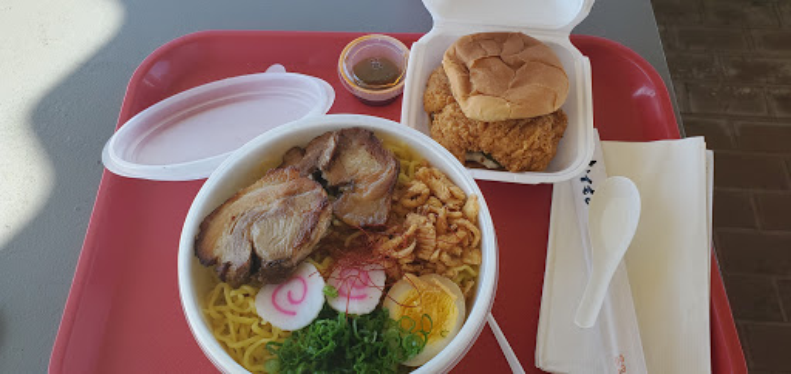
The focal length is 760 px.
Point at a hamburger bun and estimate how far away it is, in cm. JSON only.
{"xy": [504, 76], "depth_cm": 60.4}
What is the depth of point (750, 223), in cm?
84.2
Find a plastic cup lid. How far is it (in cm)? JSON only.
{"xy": [210, 124], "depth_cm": 61.8}
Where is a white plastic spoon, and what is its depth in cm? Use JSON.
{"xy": [607, 240], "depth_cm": 56.7}
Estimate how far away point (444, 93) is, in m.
0.624
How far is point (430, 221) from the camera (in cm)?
52.5
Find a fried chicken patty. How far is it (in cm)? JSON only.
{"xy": [492, 135], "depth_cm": 60.3}
